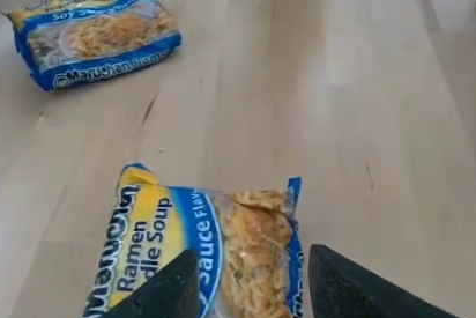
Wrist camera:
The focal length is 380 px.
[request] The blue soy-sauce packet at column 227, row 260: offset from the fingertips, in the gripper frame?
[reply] left 0.4 centimetres, down 3.4 centimetres, forward 6.9 centimetres
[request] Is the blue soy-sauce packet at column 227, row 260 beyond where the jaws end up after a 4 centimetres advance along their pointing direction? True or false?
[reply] true
